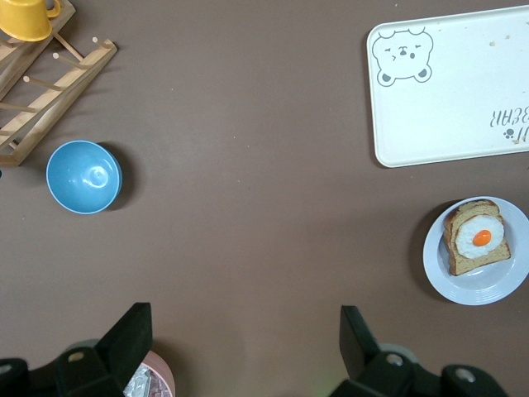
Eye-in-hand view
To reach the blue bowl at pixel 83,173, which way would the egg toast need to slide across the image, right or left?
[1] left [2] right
[1] left
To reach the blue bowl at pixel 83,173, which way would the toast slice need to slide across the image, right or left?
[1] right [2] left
[2] left
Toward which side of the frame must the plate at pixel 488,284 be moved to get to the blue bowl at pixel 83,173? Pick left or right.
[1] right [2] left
[2] left
